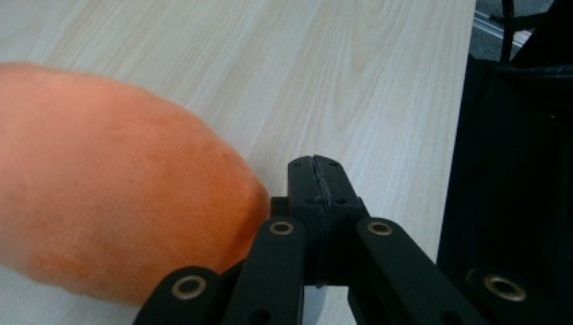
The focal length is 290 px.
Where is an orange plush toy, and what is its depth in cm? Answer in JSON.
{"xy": [134, 199], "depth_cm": 8.7}
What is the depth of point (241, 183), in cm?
10.7
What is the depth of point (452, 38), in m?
0.204
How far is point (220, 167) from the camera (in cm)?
10.5
